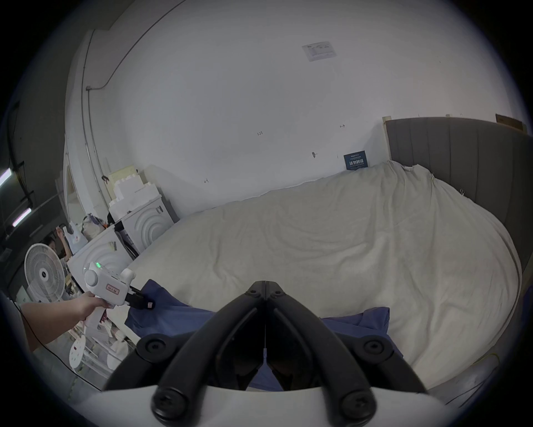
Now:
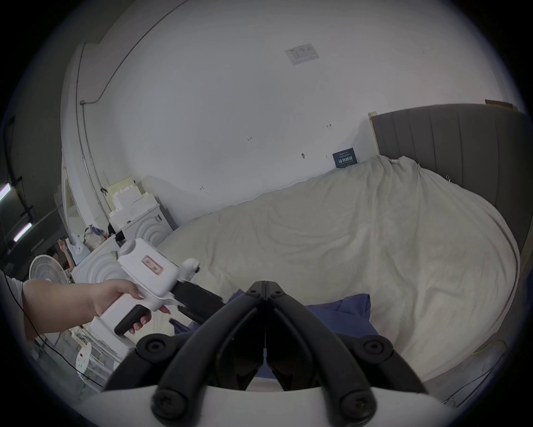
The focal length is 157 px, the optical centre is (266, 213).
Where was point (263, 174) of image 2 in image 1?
[271, 171]
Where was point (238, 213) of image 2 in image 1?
[244, 210]
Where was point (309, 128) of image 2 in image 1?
[322, 127]
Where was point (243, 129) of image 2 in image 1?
[253, 124]
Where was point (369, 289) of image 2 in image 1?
[387, 302]
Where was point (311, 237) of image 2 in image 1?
[326, 242]
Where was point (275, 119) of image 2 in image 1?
[287, 115]
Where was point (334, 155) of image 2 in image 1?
[345, 157]
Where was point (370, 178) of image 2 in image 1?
[383, 183]
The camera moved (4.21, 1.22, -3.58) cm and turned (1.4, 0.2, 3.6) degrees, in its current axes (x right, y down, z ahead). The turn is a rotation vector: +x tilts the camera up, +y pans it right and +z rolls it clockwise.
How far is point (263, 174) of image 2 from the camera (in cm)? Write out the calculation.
In image 1: (271, 171)
Lens distortion: small
With the camera's turn undone = (271, 171) rotated by (-1.4, -0.2, -3.6) degrees = (268, 175)
Disparity in x = 268 - 263 = 5 px, too small to triangulate
Estimated depth ~ 127.6 cm
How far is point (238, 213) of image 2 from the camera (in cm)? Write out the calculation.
In image 1: (244, 210)
Lens distortion: small
With the camera's turn undone = (244, 210) rotated by (-1.4, -0.2, -3.6) degrees = (243, 215)
Disparity in x = 243 - 238 = 5 px, too small to triangulate
Estimated depth ~ 104.5 cm
